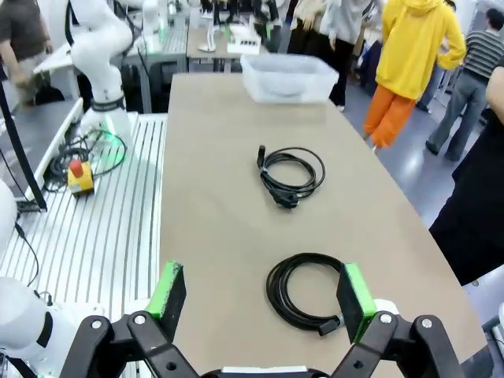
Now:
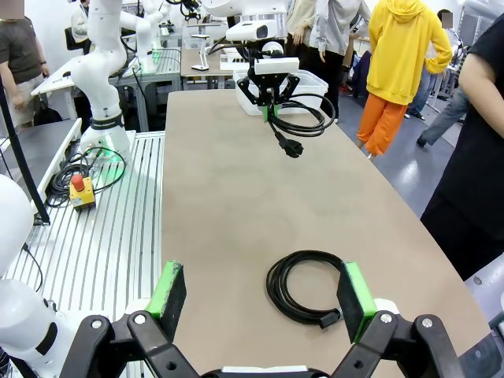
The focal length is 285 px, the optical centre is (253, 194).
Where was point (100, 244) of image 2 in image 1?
[97, 233]
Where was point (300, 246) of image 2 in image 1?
[302, 247]
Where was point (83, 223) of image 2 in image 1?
[80, 210]
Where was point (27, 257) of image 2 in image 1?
[24, 244]
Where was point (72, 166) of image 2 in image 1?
[72, 149]
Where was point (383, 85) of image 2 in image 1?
[392, 77]
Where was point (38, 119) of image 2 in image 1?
[40, 97]
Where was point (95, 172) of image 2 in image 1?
[95, 156]
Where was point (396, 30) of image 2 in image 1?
[410, 23]
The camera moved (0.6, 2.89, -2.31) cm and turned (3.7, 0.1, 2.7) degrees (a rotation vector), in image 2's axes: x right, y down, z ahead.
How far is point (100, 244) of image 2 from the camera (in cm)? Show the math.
Same point in image 1: (97, 233)
Lens distortion: too large to triangulate
Depth: about 68.1 cm
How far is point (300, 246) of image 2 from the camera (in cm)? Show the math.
Same point in image 1: (302, 247)
Lens distortion: small
With the camera's turn undone = (302, 247) rotated by (-3.7, -0.1, -2.7) degrees = (305, 264)
Parallax in y = 264 - 246 = 18 px
Pixels from centre = 264 - 194 = 70 px
Depth = (focal length * move down - pixels from centre * move ahead) / parallax = (285 * 2.89 - 70 * (-2.31)) / 18 = (823.65 - (-161.7)) / 18 = 985.35 / 18 = 54.7 cm
